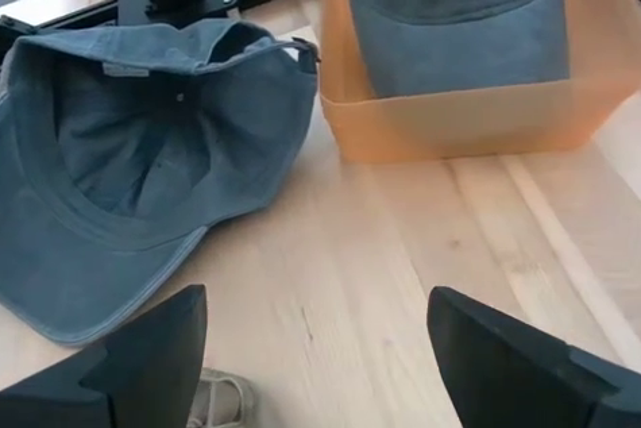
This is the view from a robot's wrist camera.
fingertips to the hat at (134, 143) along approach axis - 259 mm
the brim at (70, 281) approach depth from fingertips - 190 mm
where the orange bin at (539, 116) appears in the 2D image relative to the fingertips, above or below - above
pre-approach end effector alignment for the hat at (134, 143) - 124 mm to the left and 6 mm up
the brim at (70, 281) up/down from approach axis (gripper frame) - 82 mm down
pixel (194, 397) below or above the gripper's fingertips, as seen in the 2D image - below
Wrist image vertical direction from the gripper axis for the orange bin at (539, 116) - up
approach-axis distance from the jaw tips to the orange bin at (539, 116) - 182 mm
